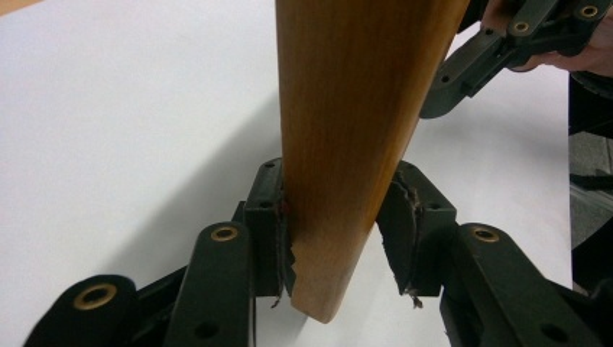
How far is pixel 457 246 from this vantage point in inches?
2.76

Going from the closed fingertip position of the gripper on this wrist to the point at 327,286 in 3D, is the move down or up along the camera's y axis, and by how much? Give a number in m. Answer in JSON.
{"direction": "down", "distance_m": 0.035}

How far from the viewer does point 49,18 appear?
0.930ft

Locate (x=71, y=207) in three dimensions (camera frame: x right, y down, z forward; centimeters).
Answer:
(-13.9, 2.1, 18.5)

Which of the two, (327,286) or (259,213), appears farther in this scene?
(327,286)

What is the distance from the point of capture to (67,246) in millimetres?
172

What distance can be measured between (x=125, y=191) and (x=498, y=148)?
30.2 cm

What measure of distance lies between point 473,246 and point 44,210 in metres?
0.221

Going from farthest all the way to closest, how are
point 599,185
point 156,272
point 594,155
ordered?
1. point 594,155
2. point 599,185
3. point 156,272

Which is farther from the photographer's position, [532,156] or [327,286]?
[532,156]

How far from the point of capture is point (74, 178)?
0.642 ft

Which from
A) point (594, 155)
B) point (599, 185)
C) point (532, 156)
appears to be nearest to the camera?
point (532, 156)

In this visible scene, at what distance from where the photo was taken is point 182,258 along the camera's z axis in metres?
0.179

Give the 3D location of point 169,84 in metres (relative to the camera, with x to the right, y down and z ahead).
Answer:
(-0.111, -0.073, 0.256)

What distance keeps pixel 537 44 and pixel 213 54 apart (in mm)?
245

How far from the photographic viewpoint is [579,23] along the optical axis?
13.6cm

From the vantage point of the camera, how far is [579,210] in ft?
3.506

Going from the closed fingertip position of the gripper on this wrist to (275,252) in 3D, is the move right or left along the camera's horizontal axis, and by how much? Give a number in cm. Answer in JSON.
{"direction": "left", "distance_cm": 1.8}

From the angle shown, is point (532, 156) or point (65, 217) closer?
point (65, 217)

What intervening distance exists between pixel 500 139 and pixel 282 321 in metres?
0.253

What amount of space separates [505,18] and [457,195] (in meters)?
0.126

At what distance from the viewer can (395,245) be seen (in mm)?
89

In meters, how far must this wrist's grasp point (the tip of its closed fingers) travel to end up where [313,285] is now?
0.038

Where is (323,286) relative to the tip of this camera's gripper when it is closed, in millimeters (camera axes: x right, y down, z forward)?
(-4, 36, 4)

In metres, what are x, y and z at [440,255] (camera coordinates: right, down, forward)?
(0.034, 0.020, 0.077)

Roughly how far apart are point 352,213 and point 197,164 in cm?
16.5

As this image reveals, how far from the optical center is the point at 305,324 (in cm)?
17.0
